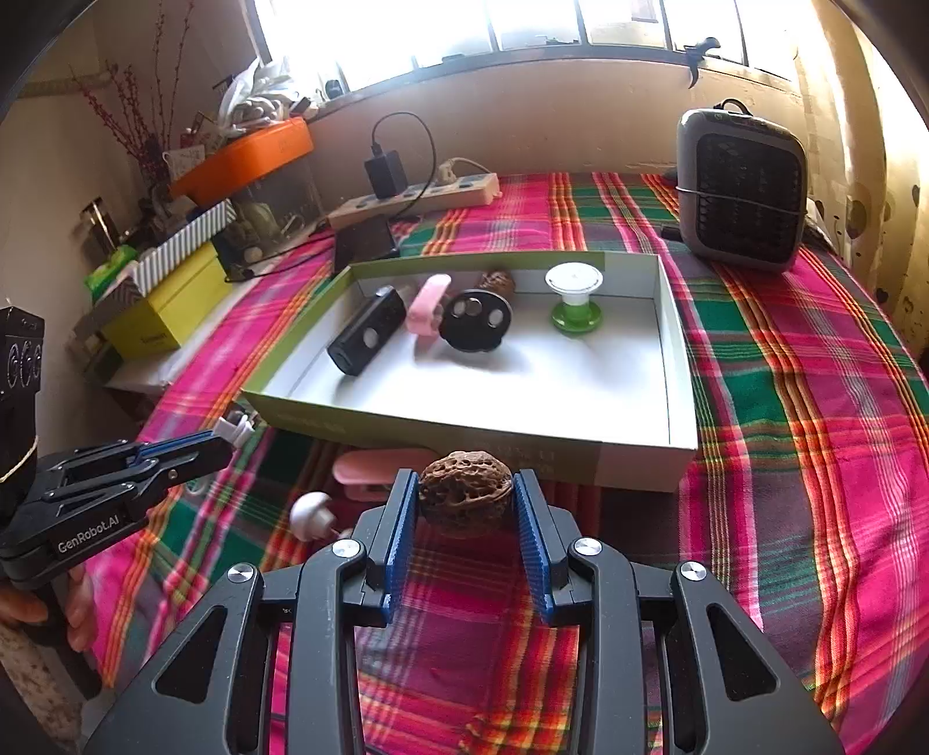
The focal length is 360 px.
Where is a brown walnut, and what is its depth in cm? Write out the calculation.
Pixel: (465, 491)
Endpoints: (464, 451), (467, 533)
Size in pixels = √((467 - 464)² + (533 - 451)²) = 82 px
Actual size ≈ 2.7 cm
Distance = focal length × actual size / size in pixels = 360 × 2.7 / 82 = 11.9 cm
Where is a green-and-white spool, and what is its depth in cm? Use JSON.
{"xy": [575, 304], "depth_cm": 20.1}
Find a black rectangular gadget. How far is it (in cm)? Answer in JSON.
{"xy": [366, 337], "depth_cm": 22.7}
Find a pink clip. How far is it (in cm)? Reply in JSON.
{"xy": [427, 311], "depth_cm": 22.5}
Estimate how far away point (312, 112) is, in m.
0.47
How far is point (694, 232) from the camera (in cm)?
22.4
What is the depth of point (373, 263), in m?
0.27
